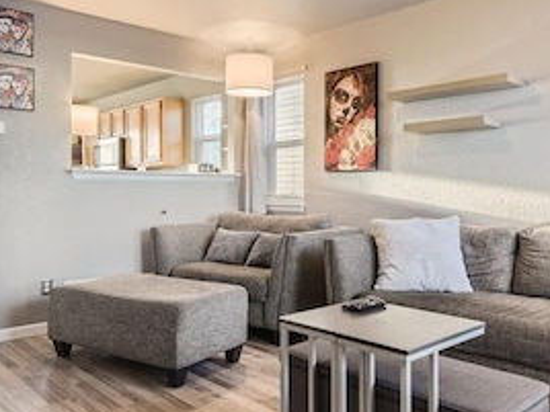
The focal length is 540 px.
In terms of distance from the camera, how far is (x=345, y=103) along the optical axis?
439cm

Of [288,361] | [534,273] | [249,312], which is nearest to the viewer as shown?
[288,361]

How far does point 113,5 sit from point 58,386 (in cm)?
261

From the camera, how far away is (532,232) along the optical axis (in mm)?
2972

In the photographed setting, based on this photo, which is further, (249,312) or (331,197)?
(331,197)

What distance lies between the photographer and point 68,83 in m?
4.11

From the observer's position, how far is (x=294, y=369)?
206 cm

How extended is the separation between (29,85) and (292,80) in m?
2.21

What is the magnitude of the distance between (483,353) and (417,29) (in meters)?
2.41

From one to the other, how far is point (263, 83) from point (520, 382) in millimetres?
3024

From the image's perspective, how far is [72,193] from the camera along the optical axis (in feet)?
13.7

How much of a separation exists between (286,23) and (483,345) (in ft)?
9.79

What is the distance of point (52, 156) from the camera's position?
4.06 metres

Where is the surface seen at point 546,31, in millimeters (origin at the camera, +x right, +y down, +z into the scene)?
(1635, -1048, 3171)

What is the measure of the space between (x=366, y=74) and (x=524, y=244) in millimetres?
1887

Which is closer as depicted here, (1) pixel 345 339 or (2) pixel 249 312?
(1) pixel 345 339

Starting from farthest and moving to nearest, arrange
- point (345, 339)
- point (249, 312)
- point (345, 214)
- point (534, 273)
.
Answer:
1. point (345, 214)
2. point (249, 312)
3. point (534, 273)
4. point (345, 339)

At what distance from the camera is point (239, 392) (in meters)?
2.81

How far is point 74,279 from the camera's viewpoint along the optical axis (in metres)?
4.20

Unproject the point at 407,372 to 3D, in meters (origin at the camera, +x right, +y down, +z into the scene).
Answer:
(0.35, 0.44, 1.45)

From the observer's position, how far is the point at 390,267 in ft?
10.1

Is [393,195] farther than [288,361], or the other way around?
[393,195]

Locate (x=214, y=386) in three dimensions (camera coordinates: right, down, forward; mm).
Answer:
(-310, 943, 2902)
